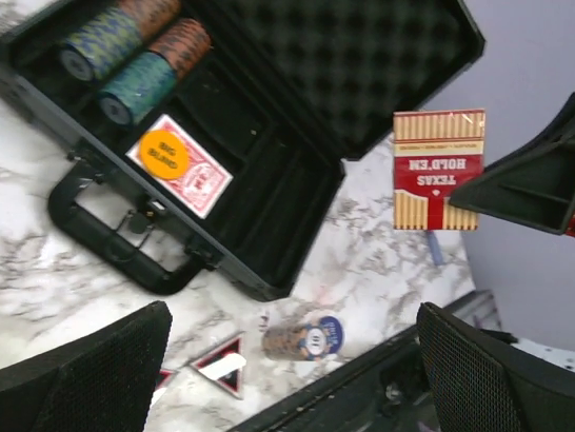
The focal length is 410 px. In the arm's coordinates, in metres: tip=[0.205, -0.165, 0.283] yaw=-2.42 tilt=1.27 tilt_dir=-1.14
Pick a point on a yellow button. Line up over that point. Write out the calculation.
Yellow button: pixel (163, 153)
Going straight down, the gripper lands at: (78, 346)
Gap right in the picture ≈ 0.039 m
Gap up in the picture ≈ 0.179 m
Picture right, in the arm's axes = (cos(yaw), sin(yaw)) = (cos(-2.42), sin(-2.42)) = (-0.751, -0.661)
Picture up, in the arm's axes = (-sin(yaw), cos(yaw)) = (0.661, -0.751)
Move = gap right × picture right + gap up × picture up = 0.039 × (-0.751, -0.661) + 0.179 × (0.661, -0.751) = (0.089, -0.160) m
New position = tip + move = (0.205, -0.165) + (0.089, -0.160) = (0.294, -0.325) m
Length of the move = √(0.089² + (-0.160)²) = 0.183 m
Lined up already (within 0.02 m)? 0.183 ≥ 0.02, so no
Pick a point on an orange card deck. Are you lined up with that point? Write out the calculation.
Orange card deck: pixel (439, 144)
Going straight down, the gripper lands at: (78, 346)
Gap right in the picture ≈ 0.161 m
Gap up in the picture ≈ 0.143 m
Picture right, in the arm's axes = (cos(yaw), sin(yaw)) = (cos(-2.42), sin(-2.42)) = (-0.751, -0.661)
Picture up, in the arm's axes = (-sin(yaw), cos(yaw)) = (0.661, -0.751)
Move = gap right × picture right + gap up × picture up = 0.161 × (-0.751, -0.661) + 0.143 × (0.661, -0.751) = (-0.026, -0.214) m
New position = tip + move = (0.205, -0.165) + (-0.026, -0.214) = (0.179, -0.379) m
Length of the move = √((-0.026)² + (-0.214)²) = 0.216 m
Lined up (within 0.02 m)? 0.216 ≥ 0.02, so no
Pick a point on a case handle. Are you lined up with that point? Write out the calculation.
Case handle: pixel (72, 218)
Going straight down, the gripper lands at: (78, 346)
Gap right in the picture ≈ -0.025 m
Gap up in the picture ≈ 0.100 m
Picture right, in the arm's axes = (cos(yaw), sin(yaw)) = (cos(-2.42), sin(-2.42)) = (-0.751, -0.661)
Picture up, in the arm's axes = (-sin(yaw), cos(yaw)) = (0.661, -0.751)
Move = gap right × picture right + gap up × picture up = -0.025 × (-0.751, -0.661) + 0.100 × (0.661, -0.751) = (0.085, -0.059) m
New position = tip + move = (0.205, -0.165) + (0.085, -0.059) = (0.290, -0.224) m
Length of the move = √(0.085² + (-0.059)²) = 0.103 m
Lined up (within 0.02 m)? 0.103 ≥ 0.02, so no
